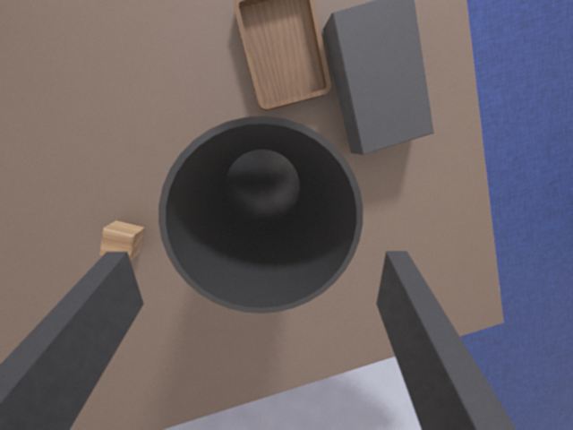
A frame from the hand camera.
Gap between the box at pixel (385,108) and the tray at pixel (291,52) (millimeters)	5 millimetres
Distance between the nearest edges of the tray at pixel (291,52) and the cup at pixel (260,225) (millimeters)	24 millimetres
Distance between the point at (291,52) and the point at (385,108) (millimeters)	78 millimetres
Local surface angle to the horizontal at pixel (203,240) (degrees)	82 degrees
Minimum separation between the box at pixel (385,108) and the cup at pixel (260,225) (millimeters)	39 millimetres
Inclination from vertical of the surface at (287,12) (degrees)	90 degrees
